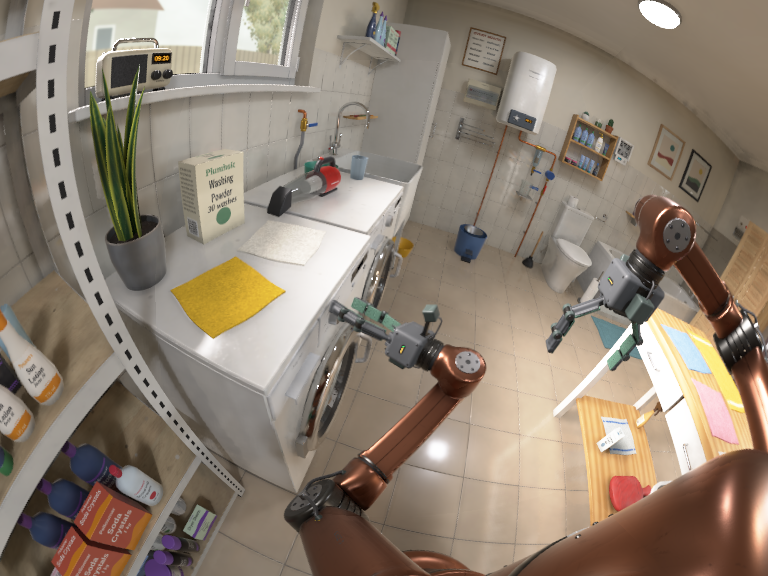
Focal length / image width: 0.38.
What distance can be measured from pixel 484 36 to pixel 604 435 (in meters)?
3.25

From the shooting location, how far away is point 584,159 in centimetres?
227.2

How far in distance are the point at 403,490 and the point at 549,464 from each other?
0.81m

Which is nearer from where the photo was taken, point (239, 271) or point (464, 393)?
point (464, 393)

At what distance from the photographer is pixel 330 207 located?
102.4 centimetres

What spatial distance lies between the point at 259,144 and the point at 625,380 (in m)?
2.95

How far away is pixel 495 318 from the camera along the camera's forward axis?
208.1 cm

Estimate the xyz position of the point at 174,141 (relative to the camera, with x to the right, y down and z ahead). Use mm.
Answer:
(-626, -438, 634)

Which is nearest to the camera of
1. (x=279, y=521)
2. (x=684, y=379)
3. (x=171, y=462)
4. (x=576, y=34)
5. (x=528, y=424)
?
(x=171, y=462)

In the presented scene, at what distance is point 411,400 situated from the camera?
1.41 m

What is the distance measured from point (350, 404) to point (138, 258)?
1.13m

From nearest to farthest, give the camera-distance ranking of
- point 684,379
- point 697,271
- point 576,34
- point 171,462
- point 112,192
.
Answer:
point 697,271 < point 112,192 < point 171,462 < point 684,379 < point 576,34

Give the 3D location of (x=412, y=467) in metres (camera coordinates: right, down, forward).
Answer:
(0.126, 0.796, 1.119)

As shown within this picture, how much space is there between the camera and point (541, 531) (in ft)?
2.85

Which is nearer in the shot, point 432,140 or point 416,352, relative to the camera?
point 416,352

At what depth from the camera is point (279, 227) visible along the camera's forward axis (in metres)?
0.83

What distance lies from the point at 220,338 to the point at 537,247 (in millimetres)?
3254

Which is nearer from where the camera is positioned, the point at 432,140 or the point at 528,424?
the point at 528,424

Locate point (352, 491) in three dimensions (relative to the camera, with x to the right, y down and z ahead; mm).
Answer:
(-48, 308, 364)

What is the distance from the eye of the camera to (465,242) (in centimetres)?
264.7

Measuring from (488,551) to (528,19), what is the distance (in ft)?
12.59

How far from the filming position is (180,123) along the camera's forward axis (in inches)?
24.55

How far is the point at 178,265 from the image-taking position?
2.011 ft
